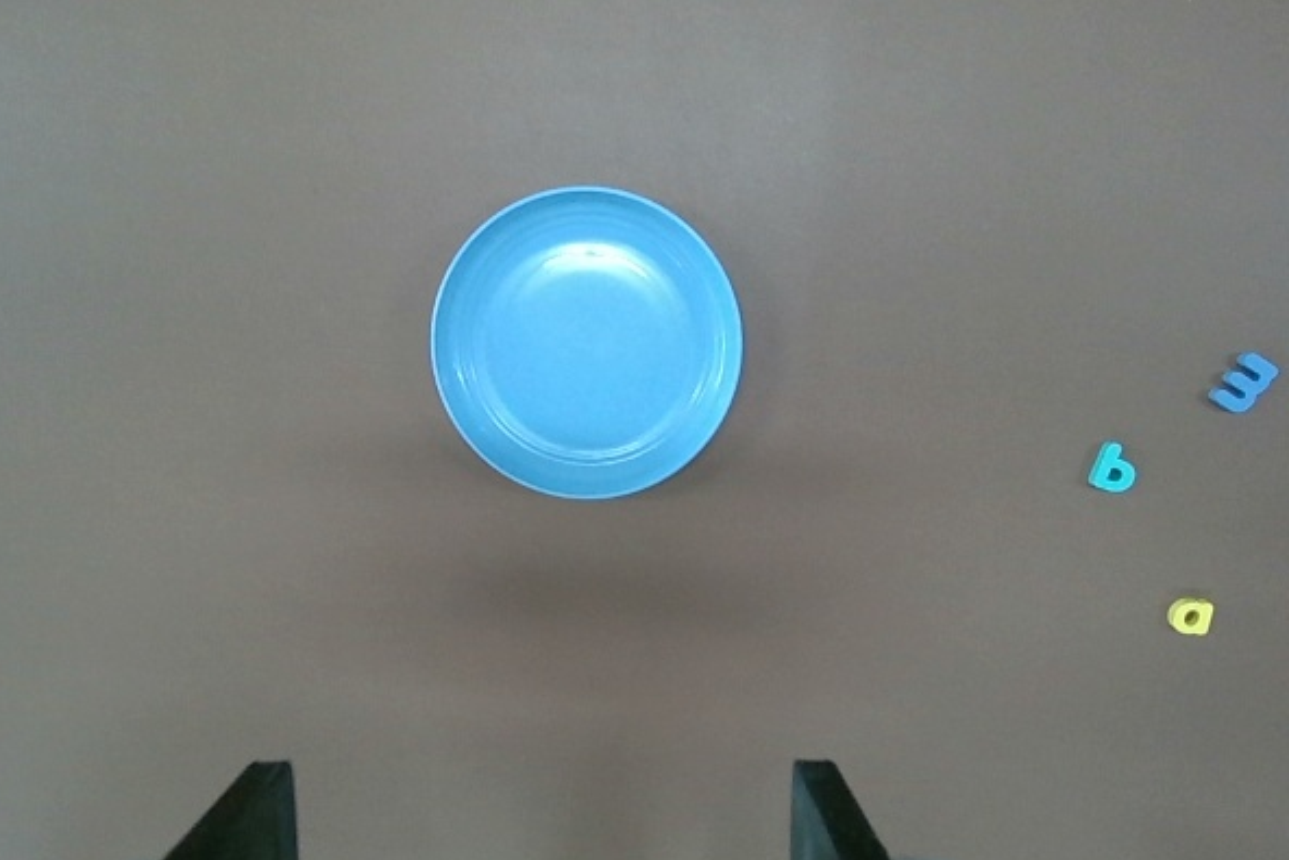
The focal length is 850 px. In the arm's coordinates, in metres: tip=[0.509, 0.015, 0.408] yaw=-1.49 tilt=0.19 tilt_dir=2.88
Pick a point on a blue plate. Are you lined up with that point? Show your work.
Blue plate: at (584, 314)
Where the gripper would land: (620, 392)
Error right in the picture ≈ -0.023 m
Error up in the picture ≈ 0.051 m
Picture right, in the arm's axes = (cos(yaw), sin(yaw)) = (cos(-1.49), sin(-1.49)) = (0.081, -0.997)
Picture up, in the arm's axes = (-sin(yaw), cos(yaw)) = (0.997, 0.081)
Move = error right * picture right + error up * picture up = -0.023 * (0.081, -0.997) + 0.051 * (0.997, 0.081) = (0.049, 0.027) m
Target = tip + move = (0.509, 0.015) + (0.049, 0.027) = (0.558, 0.042) m
Distance to move = sqrt(0.049^2 + 0.027^2) = 0.056 m
Lined up (within 0.02 m)? 0.056 >= 0.02, so no
